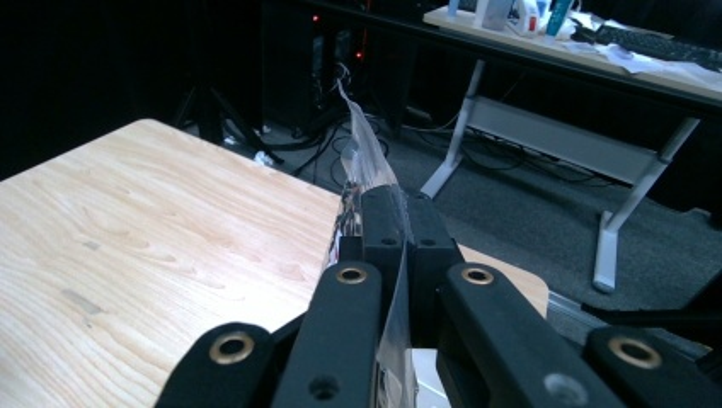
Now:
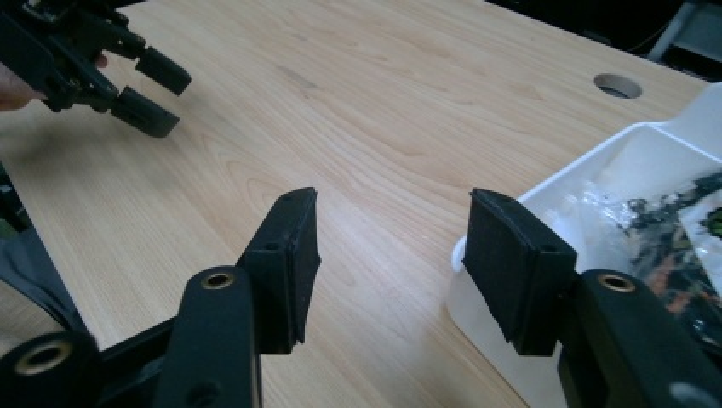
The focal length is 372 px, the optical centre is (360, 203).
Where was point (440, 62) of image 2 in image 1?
[223, 253]
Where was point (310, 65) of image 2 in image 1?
[98, 282]
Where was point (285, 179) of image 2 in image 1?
out of view
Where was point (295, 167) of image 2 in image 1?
out of view
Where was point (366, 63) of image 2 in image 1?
[154, 268]
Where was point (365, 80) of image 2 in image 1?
[150, 291]
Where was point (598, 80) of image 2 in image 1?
hidden
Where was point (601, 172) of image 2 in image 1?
hidden
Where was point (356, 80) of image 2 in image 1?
[142, 293]
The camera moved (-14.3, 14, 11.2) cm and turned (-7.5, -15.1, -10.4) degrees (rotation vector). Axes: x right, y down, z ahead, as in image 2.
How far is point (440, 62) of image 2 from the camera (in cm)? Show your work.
Match in image 1: (223, 253)
Lens distortion: small
With the camera's turn undone = (223, 253) rotated by (7.5, 15.1, 10.4) degrees = (325, 187)
Shift in y = 187 − 62 = 125 px
Pixels from centre = 187 − 203 = -16 px
Depth = (focal length × move down − pixels from centre × move ahead) ÷ shift = (372 × 14 − (-16) × 11.2) ÷ 125 = (5208 − (-179.2)) ÷ 125 = 5387.2 ÷ 125 = 43.1 cm
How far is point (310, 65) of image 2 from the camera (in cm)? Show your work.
Match in image 1: (98, 282)
Lens distortion: small
With the camera's turn undone = (98, 282) rotated by (7.5, 15.1, 10.4) degrees = (222, 192)
Shift in y = 192 − 65 = 127 px
Pixels from centre = 192 − 203 = -11 px
Depth = (focal length × move down − pixels from centre × move ahead) ÷ shift = (372 × 14 − (-11) × 11.2) ÷ 127 = (5208 − (-123.2)) ÷ 127 = 5331.2 ÷ 127 = 42.0 cm
